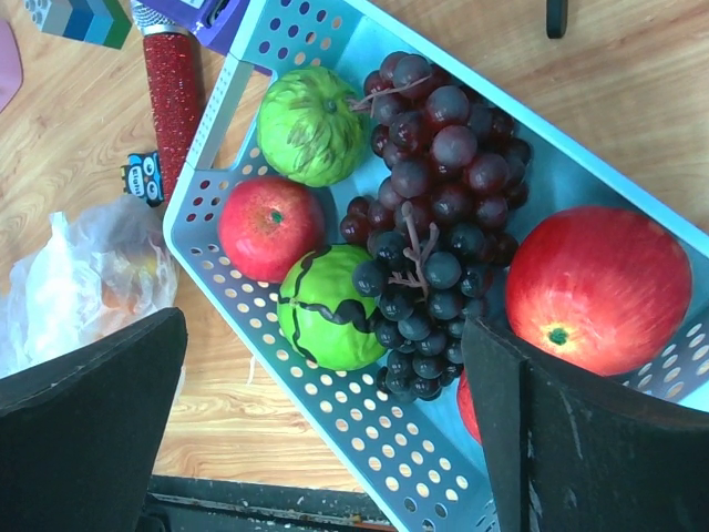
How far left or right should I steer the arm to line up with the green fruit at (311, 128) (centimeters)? Left 1.1 centimeters.
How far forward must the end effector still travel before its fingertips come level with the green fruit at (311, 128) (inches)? 6.0 inches.
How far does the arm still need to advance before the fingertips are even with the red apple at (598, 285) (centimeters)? 3.7 centimeters.
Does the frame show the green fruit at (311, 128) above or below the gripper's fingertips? Above.
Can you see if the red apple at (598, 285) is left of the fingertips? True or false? False.
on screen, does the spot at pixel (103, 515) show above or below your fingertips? Below.
